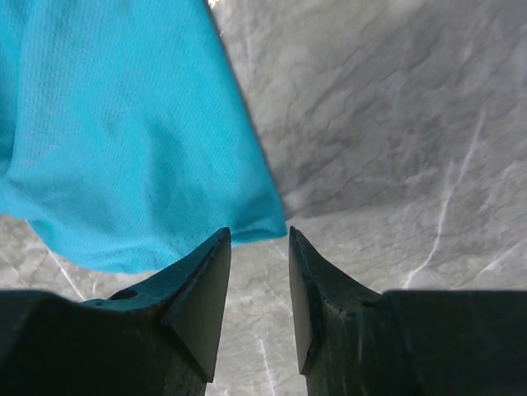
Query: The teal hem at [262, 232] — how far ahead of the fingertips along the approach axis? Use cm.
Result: About 0.9 centimetres
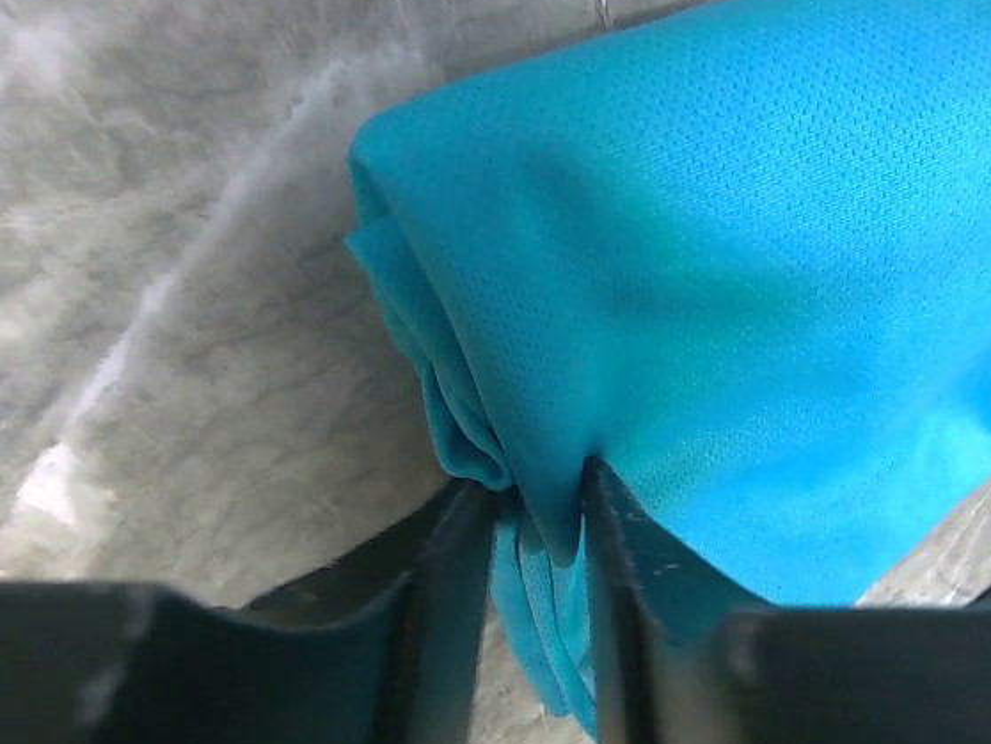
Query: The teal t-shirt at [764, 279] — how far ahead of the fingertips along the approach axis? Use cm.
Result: About 0.8 centimetres
